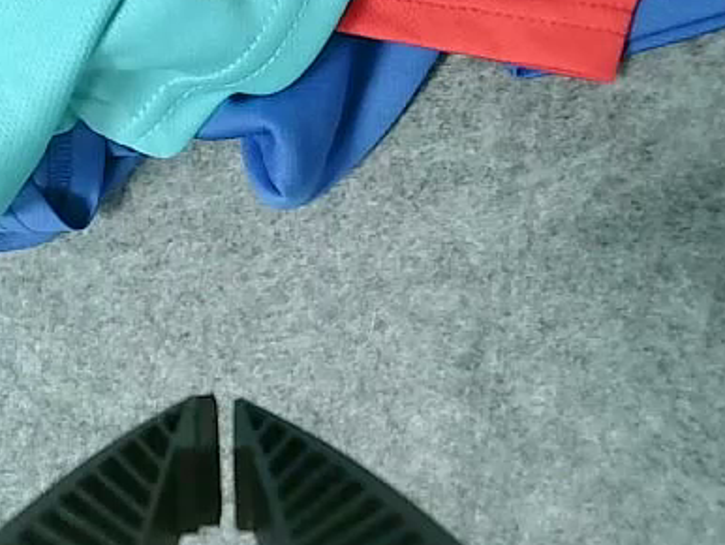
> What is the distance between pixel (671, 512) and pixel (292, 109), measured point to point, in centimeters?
~13.8 centimeters
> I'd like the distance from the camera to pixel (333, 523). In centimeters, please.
~10.1 centimeters
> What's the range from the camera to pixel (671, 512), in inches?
~8.7 inches
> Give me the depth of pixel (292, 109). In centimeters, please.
~21.5 centimeters
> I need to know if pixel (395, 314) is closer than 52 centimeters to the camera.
yes
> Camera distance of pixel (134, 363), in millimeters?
~272 millimeters
